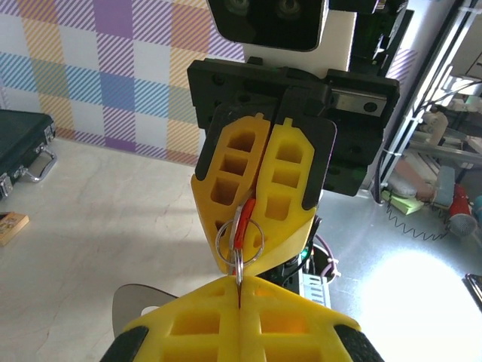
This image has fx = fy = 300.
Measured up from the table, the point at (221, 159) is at 33.7 centimeters.
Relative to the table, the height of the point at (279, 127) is 35.1 centimeters.
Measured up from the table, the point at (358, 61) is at 36.1 centimeters.
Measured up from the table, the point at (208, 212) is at 32.2 centimeters.
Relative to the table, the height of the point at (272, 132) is 34.8 centimeters.
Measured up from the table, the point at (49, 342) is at 0.0 centimeters.
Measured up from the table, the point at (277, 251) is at 31.6 centimeters.
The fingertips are 32.0 centimeters off the table.
